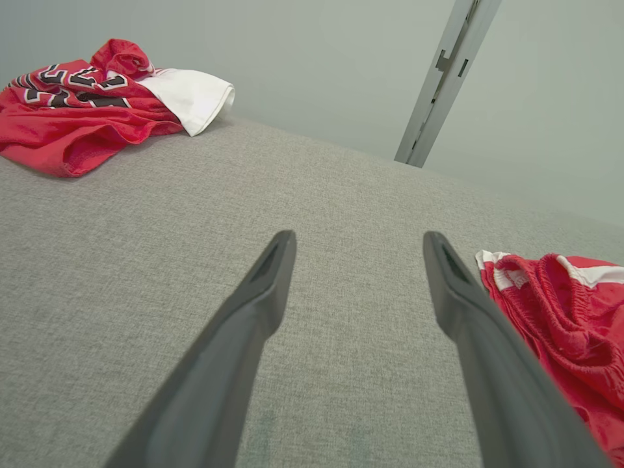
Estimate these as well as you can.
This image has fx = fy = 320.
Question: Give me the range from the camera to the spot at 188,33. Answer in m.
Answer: 0.626

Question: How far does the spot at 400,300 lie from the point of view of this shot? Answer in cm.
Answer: 23.0

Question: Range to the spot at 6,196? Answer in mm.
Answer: 241

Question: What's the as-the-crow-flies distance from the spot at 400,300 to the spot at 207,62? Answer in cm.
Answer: 64.6

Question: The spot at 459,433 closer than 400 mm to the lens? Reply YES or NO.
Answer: YES

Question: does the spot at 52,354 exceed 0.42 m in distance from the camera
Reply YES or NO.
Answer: NO

